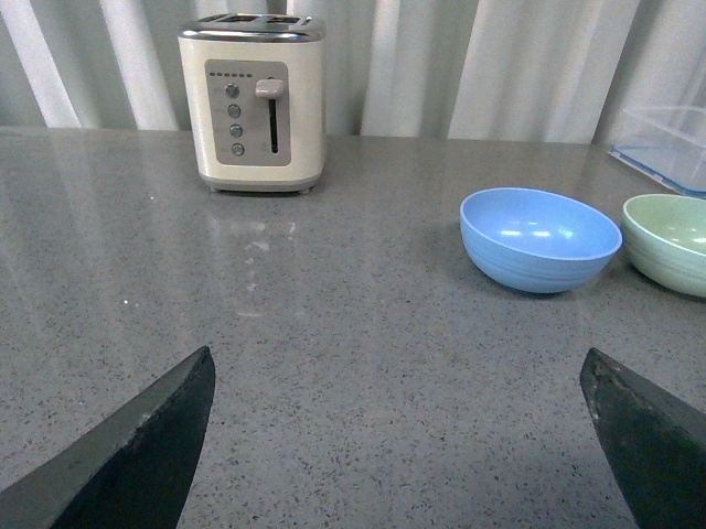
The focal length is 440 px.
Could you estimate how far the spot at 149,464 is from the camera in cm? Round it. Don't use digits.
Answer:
Seven centimetres
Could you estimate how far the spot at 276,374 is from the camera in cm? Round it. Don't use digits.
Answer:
Twenty-nine centimetres
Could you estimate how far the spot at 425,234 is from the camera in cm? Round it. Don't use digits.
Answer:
Forty-six centimetres
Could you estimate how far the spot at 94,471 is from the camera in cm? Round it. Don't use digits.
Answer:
Six centimetres
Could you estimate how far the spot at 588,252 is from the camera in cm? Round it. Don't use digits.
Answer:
Thirty-eight centimetres
